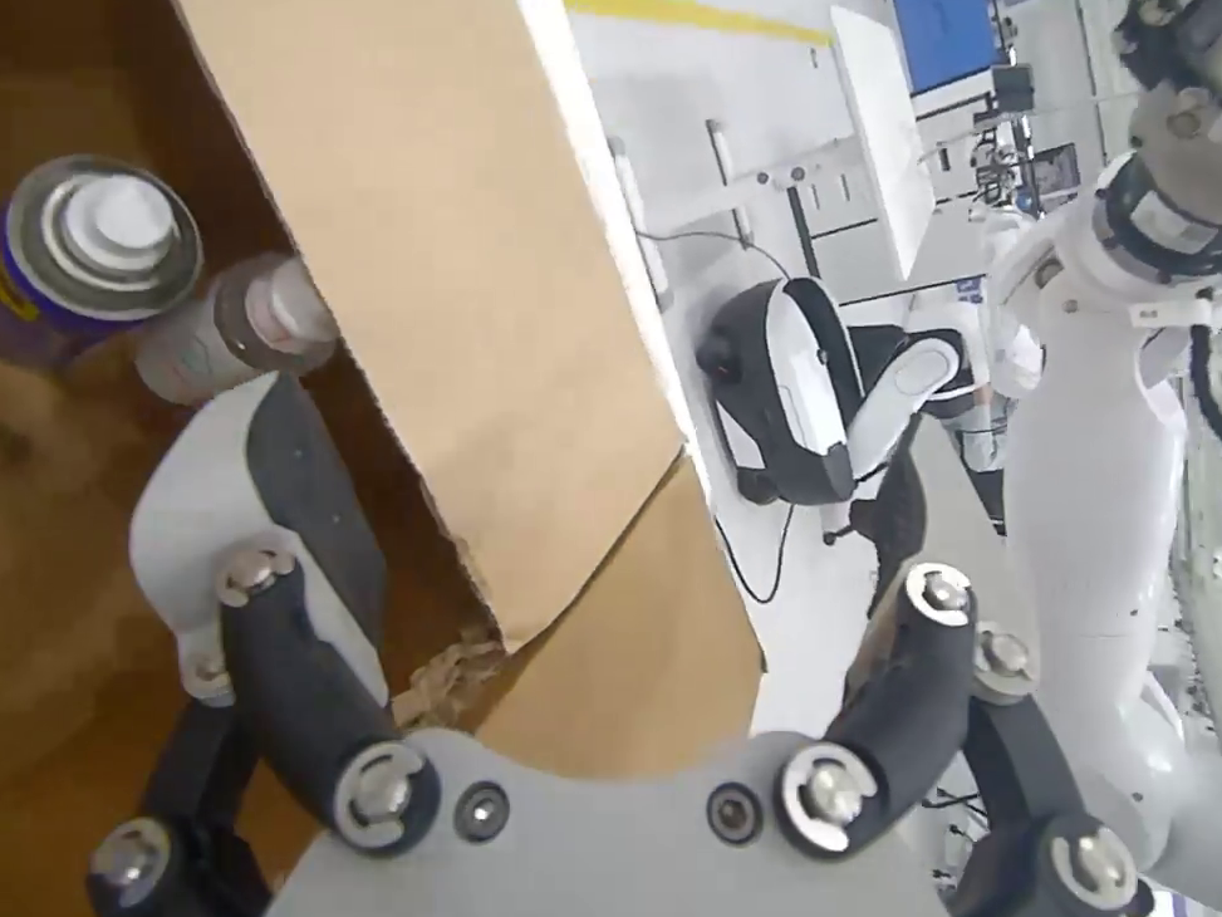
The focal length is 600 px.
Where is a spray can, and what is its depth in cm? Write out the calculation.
Pixel: (96, 249)
Opposite edges: (33, 169), (118, 332)
Size in pixels = √((118 − 33)² + (332 − 169)²) = 184 px
Real size ≈ 4.4 cm
Distance from the camera = focal length × real size / size in pixels = 600 × 4.4 / 184 = 14.3 cm
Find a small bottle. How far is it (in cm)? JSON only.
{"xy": [263, 318], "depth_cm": 17.1}
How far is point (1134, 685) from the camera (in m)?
0.351
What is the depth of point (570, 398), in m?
0.200
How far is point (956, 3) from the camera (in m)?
5.607
